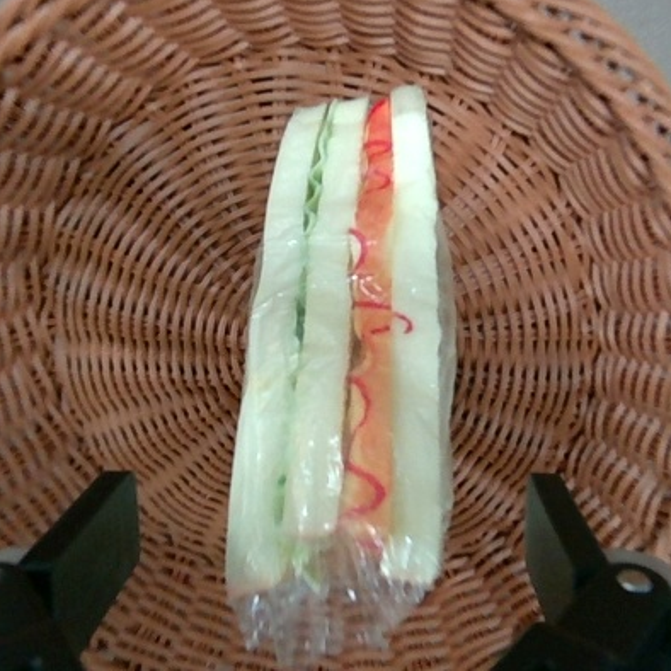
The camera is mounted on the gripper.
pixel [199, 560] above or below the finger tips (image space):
Below.
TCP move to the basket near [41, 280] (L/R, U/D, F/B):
Left by 12.3 cm / up by 3.2 cm / forward by 10.4 cm.
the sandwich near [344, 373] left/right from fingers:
Right by 0.2 cm.
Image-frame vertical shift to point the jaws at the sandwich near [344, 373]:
Up.
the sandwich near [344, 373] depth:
16.2 cm.
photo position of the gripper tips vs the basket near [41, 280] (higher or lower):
Lower.
